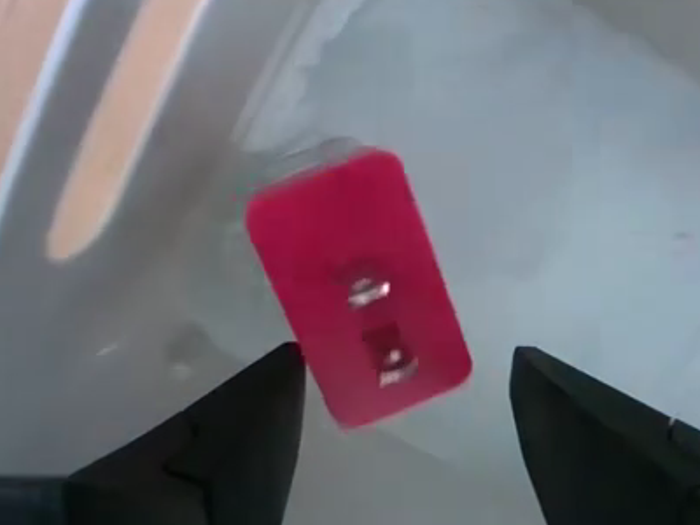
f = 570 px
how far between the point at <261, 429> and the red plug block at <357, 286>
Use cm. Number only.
3.3
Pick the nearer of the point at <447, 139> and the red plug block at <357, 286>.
red plug block at <357, 286>
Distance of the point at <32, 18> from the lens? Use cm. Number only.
13.9
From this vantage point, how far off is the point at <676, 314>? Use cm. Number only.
15.9
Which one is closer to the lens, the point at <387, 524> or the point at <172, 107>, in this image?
point at <172, 107>
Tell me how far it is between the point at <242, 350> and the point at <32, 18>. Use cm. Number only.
10.0
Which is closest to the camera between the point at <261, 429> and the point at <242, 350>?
point at <261, 429>
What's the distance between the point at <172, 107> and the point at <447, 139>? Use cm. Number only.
7.1
